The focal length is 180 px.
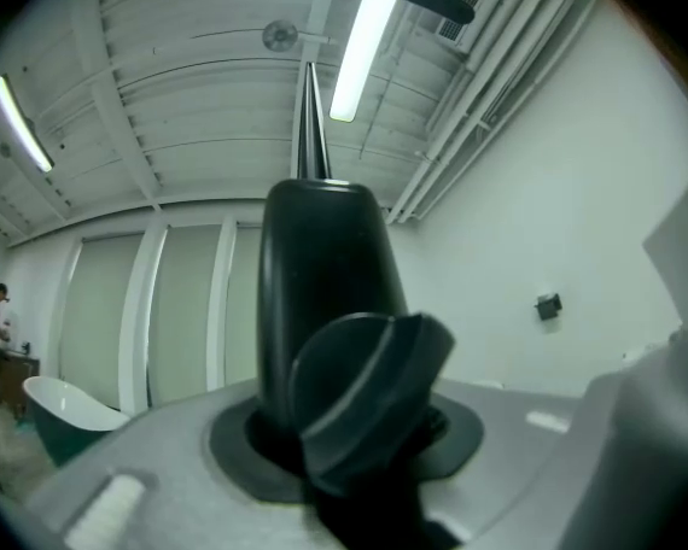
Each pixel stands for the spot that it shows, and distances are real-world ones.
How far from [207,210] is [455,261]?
2496 millimetres

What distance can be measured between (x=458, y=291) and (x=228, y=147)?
7.955ft

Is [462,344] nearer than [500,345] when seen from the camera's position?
No

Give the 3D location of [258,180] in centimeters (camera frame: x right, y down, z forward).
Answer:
(-83.6, -95.0, 158.4)

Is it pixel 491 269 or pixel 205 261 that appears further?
pixel 205 261

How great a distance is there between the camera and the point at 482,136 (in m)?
1.094

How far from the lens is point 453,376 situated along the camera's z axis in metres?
1.430

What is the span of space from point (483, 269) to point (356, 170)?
4.882ft

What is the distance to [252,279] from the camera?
1.509 m

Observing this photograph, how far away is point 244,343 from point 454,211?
7.325ft

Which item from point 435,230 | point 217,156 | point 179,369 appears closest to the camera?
point 179,369

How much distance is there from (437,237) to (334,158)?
1.315 m

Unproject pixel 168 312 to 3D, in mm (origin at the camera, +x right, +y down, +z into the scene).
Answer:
(-1523, 323, 1171)

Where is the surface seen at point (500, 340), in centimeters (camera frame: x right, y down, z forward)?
(121.3, 49.8, 111.2)

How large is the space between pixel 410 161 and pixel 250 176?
5.255ft

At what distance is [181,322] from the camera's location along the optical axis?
1179 mm

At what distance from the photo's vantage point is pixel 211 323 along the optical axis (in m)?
1.129

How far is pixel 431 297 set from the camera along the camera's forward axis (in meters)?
1.752

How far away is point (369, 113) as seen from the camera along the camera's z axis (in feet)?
3.855

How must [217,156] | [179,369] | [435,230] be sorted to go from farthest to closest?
[435,230], [217,156], [179,369]

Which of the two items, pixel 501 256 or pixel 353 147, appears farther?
pixel 353 147

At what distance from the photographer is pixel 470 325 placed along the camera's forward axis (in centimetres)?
140.0

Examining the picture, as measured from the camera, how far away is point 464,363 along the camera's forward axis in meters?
1.398
